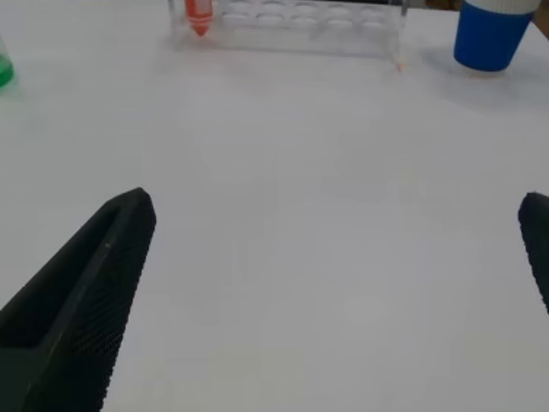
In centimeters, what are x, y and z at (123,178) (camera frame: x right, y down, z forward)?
(-11.0, -1.9, 35.6)

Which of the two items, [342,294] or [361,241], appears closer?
[342,294]

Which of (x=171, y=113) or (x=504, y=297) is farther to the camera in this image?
(x=171, y=113)

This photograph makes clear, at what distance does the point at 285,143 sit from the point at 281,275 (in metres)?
0.140

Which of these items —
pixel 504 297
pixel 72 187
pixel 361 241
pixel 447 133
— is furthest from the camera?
pixel 447 133

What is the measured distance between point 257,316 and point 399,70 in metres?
0.336

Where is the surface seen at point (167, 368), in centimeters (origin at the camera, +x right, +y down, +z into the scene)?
(-5.5, 8.4, 24.2)

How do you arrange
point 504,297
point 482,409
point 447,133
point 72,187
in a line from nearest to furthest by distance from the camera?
1. point 482,409
2. point 504,297
3. point 72,187
4. point 447,133

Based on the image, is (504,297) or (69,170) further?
(69,170)

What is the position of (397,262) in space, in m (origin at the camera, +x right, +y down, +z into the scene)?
(0.079, 0.036, 0.298)

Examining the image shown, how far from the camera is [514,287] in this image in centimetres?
28.3

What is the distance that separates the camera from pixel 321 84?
1.539 ft

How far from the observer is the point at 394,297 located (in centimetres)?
27.7

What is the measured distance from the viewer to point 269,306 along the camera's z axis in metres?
0.272

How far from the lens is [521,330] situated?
10.22 inches

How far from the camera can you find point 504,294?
279 mm

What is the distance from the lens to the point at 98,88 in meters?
0.454

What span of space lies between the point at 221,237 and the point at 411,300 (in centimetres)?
12.7

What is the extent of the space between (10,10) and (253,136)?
0.393 metres

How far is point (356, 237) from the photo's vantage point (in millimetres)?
314

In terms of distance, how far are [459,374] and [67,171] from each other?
30.1 cm

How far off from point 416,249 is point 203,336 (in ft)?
0.484

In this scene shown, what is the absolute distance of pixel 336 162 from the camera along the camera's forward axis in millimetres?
374
